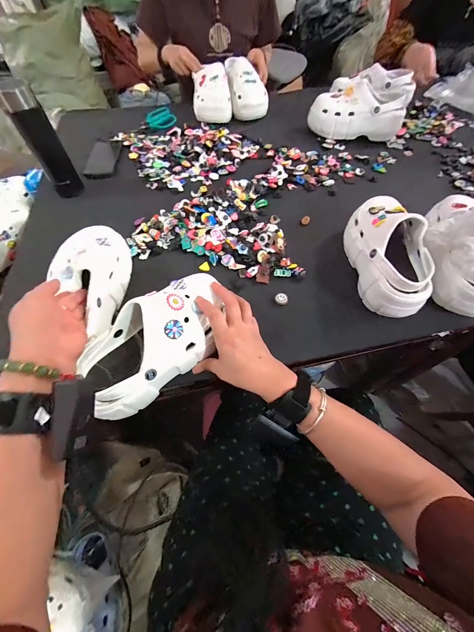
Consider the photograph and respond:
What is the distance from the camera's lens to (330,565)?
0.271 metres

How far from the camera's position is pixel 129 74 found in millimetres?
1948

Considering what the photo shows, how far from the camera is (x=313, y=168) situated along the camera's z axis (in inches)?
26.76

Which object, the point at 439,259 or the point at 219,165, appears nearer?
the point at 439,259

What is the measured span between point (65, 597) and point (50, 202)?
836mm

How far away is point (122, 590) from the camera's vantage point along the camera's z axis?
617 millimetres

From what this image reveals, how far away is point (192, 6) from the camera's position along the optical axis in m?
0.825

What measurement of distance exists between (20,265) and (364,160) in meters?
0.938

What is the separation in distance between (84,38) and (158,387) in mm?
2633

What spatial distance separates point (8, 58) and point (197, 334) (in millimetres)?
2445

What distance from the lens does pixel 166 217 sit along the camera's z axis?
566 millimetres

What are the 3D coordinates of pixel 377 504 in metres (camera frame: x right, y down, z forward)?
(0.172, 0.230, 0.318)

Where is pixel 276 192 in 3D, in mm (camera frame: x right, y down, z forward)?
(99, -309, 648)

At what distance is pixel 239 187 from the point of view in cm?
62.7

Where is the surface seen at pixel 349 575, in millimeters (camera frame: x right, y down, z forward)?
(110, 253, 255)

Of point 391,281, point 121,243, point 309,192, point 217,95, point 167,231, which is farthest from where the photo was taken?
point 217,95

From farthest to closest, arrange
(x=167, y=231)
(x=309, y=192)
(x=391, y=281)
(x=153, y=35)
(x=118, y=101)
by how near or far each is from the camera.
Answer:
(x=118, y=101)
(x=153, y=35)
(x=309, y=192)
(x=167, y=231)
(x=391, y=281)

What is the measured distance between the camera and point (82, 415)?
0.238 metres

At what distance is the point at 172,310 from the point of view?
1.185 feet

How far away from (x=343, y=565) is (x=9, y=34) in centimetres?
273.6

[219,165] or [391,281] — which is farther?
[219,165]

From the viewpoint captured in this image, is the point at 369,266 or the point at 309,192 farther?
the point at 309,192

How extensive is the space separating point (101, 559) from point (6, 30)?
2.657 meters
